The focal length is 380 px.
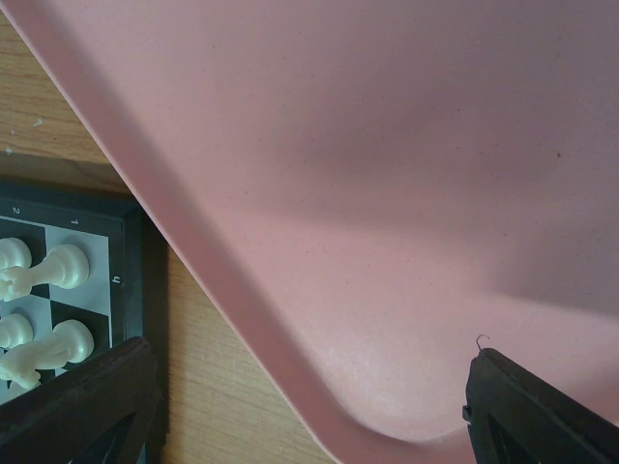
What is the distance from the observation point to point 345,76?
117 millimetres

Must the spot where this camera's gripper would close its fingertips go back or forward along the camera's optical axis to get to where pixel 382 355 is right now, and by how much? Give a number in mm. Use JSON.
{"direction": "forward", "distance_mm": 36}

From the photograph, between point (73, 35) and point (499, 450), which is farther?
point (73, 35)

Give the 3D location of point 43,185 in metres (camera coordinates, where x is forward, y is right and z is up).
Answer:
(0.163, -0.116, 0.020)

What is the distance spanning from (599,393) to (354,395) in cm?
7.5

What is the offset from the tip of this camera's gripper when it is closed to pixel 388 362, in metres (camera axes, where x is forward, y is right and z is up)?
(0.036, 0.026, -0.012)

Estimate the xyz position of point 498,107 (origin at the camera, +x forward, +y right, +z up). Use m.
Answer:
(0.106, 0.053, 0.035)

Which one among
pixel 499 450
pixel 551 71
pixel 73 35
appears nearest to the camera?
pixel 499 450

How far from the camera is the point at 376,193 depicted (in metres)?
0.121

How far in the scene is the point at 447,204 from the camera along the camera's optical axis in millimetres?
115

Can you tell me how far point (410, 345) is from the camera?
0.128m

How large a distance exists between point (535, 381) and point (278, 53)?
0.113 metres

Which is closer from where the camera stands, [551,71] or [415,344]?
[551,71]

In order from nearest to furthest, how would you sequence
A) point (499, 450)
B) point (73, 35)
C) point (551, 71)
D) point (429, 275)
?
point (499, 450) < point (551, 71) < point (429, 275) < point (73, 35)

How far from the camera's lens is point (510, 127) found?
0.106 meters

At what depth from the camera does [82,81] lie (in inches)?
5.56

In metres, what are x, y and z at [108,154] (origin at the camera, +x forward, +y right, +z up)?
(0.135, -0.072, 0.028)

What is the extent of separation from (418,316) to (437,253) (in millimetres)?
22

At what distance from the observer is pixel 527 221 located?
109 mm

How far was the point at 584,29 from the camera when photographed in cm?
9.6

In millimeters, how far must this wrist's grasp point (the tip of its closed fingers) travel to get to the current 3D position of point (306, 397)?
48

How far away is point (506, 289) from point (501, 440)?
0.048 meters

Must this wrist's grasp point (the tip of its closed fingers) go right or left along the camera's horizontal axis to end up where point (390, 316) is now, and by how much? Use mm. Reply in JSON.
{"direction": "right", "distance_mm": 26}

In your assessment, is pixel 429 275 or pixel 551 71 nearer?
pixel 551 71

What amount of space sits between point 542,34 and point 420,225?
0.061 metres

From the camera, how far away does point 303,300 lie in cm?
13.7

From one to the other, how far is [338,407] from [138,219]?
102 mm
